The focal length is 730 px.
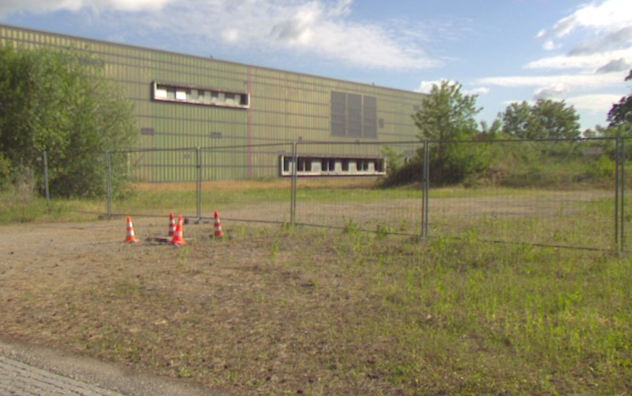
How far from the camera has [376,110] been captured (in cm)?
7867

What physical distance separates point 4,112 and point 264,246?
18.9 m

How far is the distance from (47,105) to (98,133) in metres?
2.36

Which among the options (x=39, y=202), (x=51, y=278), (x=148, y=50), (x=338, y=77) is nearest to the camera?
(x=51, y=278)

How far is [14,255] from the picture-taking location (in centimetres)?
1175

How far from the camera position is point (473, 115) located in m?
56.9

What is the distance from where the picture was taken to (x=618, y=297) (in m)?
7.92

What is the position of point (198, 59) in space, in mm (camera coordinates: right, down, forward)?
(-9340, -10600, 56500)

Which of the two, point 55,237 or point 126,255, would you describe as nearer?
point 126,255

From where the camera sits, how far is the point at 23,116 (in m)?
27.1

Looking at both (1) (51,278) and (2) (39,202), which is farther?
(2) (39,202)

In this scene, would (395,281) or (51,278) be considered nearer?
(395,281)

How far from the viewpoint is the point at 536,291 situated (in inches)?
328

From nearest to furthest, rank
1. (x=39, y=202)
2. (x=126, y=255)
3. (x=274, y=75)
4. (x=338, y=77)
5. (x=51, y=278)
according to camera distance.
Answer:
(x=51, y=278), (x=126, y=255), (x=39, y=202), (x=274, y=75), (x=338, y=77)

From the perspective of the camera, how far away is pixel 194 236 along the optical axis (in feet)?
43.8

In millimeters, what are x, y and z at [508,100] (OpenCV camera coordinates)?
(19711, -9866, 78184)

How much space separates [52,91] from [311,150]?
4237cm

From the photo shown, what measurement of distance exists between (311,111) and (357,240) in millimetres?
56855

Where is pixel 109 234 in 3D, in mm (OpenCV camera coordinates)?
(-4308, 761, 14830)

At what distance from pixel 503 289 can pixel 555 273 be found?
3.46ft

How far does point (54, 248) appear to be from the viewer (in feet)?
41.7

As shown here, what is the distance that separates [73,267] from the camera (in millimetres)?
10385

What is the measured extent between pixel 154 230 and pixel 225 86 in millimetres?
44442
